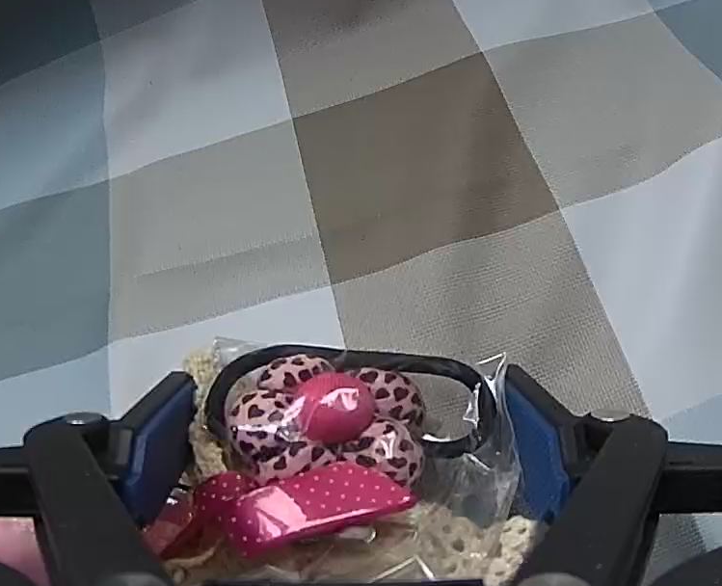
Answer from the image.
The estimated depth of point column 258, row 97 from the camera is 230 millimetres.
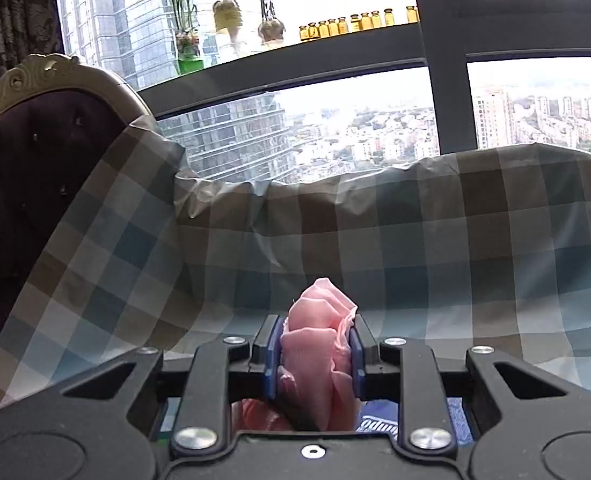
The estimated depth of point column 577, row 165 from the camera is 482 millimetres.
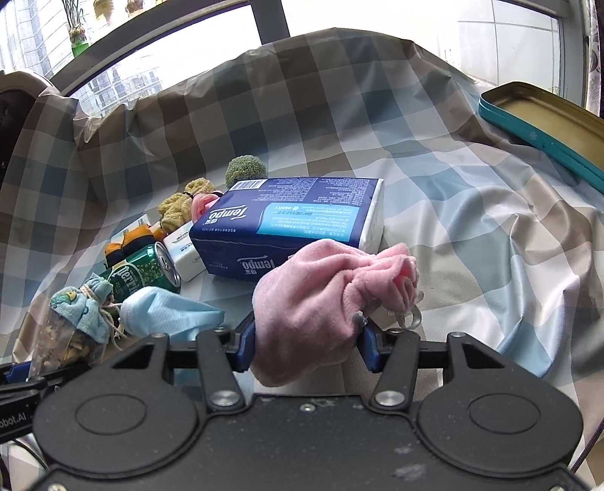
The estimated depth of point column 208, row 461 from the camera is 37 millimetres.
